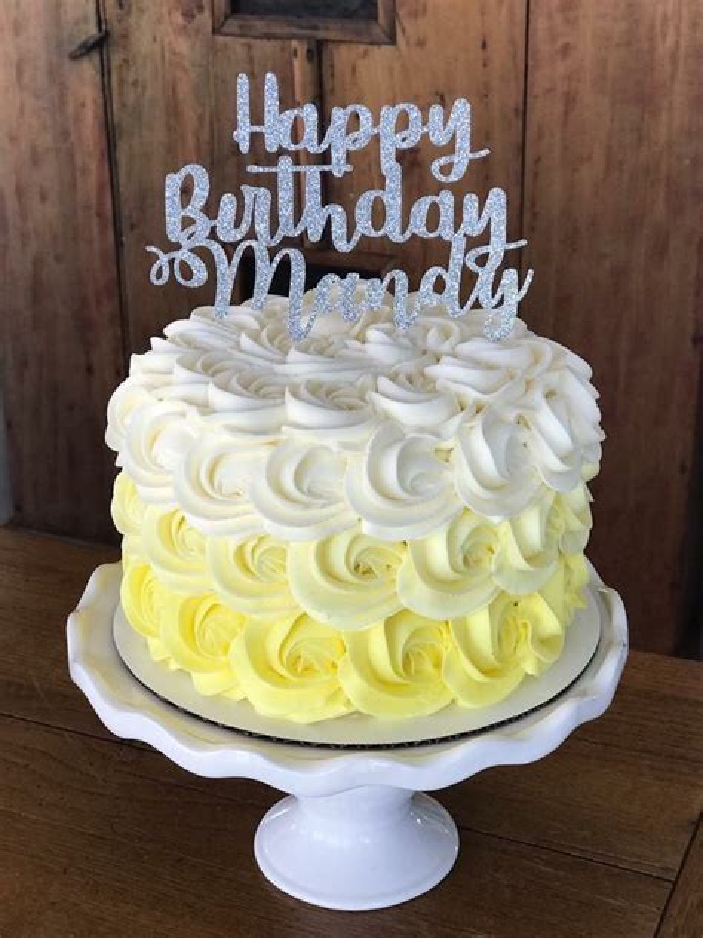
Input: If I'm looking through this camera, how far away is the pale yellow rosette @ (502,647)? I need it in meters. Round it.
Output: 1.02 m
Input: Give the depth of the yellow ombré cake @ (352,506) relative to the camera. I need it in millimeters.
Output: 978 mm
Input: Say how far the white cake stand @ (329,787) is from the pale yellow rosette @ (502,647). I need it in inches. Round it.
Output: 4 in
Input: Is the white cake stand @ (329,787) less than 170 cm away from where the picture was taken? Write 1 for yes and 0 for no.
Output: 1
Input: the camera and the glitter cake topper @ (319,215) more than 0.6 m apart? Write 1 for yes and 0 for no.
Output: 1
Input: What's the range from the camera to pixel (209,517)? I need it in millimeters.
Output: 994 mm
